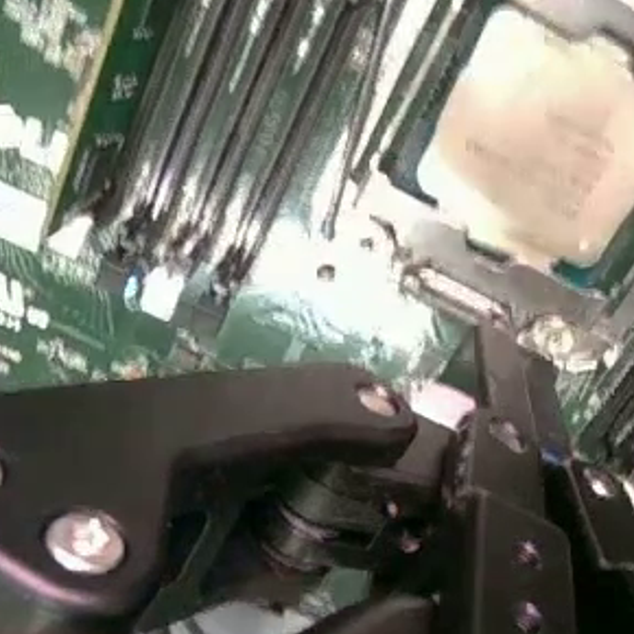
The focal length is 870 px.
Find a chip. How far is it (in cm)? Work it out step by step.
Position in the image: (549, 145)
Edge pixels: (497, 247), (601, 40)
Apparent span = sqrt((601 - 497)^2 + (247 - 40)^2) = 232 px
Physical span ≈ 4.5 cm
Distance = focal length * physical span / apparent span = 870 * 4.5 / 232 = 16.9 cm
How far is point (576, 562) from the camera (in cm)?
11.6
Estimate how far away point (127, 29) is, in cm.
14.7
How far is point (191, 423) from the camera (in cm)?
9.3
